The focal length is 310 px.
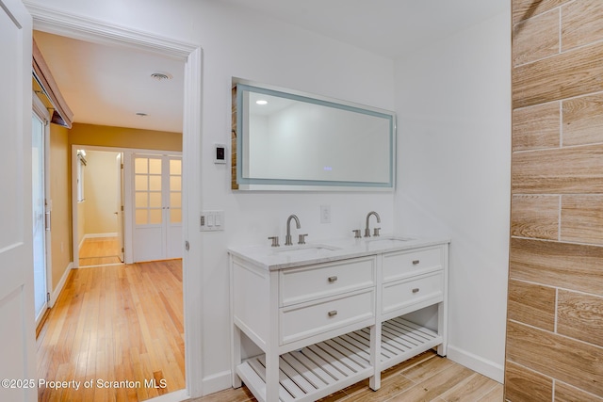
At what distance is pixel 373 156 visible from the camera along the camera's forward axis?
2609mm

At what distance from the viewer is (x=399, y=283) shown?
2.05 m

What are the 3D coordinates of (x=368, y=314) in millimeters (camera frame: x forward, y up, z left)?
(1884, -687, -406)

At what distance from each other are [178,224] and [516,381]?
5.60 meters

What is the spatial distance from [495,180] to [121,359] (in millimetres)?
2935

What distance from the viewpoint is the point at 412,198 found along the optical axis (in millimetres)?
2619

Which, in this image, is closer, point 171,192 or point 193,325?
point 193,325

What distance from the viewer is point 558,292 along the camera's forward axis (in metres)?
1.05

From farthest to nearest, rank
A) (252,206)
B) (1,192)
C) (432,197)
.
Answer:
(432,197) → (252,206) → (1,192)

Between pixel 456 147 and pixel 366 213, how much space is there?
0.83 m

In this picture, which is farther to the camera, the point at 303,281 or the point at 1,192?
the point at 303,281

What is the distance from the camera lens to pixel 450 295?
233 cm

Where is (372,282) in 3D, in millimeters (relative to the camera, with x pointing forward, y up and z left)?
(1896, -497, -432)

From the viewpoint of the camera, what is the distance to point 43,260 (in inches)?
133

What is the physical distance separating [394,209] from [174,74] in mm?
2408

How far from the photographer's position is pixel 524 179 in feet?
3.74

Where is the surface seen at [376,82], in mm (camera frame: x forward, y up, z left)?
(2641, 1003, -633)

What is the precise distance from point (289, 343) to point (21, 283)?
1216 millimetres

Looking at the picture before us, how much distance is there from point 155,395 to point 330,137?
6.73ft

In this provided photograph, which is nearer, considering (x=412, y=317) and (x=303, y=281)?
(x=303, y=281)

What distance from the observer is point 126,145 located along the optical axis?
5262mm

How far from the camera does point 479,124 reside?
215 cm

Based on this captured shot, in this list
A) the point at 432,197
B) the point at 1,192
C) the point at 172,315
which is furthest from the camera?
the point at 172,315
